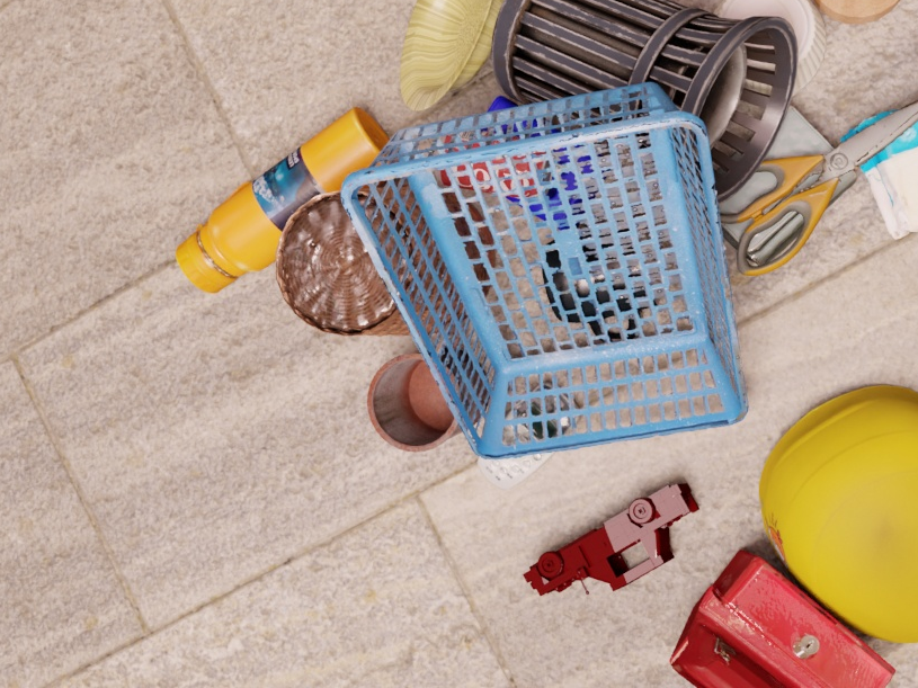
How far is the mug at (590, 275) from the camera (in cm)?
97.7
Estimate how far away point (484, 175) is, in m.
0.885
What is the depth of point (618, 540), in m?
0.945
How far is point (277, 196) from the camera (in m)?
0.990
